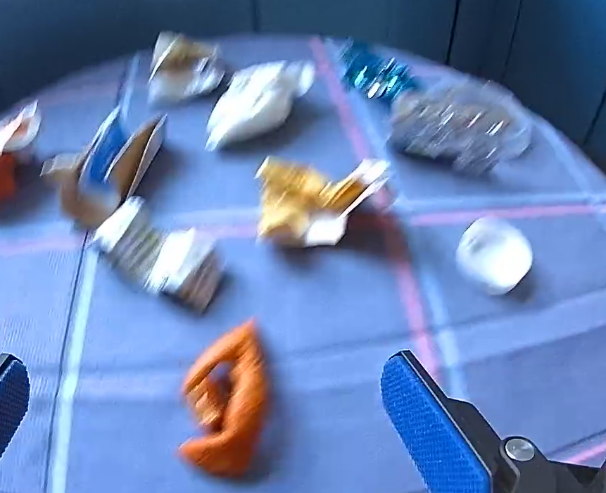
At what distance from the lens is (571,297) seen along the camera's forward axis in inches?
8.57

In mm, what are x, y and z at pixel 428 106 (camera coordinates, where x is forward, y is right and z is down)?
(250, 80, -83)

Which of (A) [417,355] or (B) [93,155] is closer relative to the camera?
(A) [417,355]

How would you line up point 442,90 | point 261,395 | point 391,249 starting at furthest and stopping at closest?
1. point 442,90
2. point 391,249
3. point 261,395

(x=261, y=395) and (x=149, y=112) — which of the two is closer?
(x=261, y=395)

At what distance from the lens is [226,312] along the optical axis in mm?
200

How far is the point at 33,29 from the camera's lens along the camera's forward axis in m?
0.357

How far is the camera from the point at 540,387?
18.5 centimetres

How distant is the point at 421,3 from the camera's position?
889mm

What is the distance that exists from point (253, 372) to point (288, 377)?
2.2cm

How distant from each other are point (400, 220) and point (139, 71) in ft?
0.818

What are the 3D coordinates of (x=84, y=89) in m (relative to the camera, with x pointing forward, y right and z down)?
(0.314, -0.177, -0.134)

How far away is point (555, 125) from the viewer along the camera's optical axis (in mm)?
1322

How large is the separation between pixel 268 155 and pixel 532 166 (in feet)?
0.631

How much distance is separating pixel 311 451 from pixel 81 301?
133 millimetres

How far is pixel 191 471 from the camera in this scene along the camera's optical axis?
0.505 ft

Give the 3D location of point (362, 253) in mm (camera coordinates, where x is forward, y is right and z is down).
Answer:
(227, 31, 3)

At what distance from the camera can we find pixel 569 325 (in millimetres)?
207

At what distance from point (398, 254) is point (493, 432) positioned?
0.150 m

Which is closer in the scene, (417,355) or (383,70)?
(417,355)

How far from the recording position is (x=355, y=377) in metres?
0.185

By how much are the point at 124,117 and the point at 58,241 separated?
0.119 meters

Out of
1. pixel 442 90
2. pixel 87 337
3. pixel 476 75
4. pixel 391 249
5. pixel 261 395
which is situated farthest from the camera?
pixel 476 75
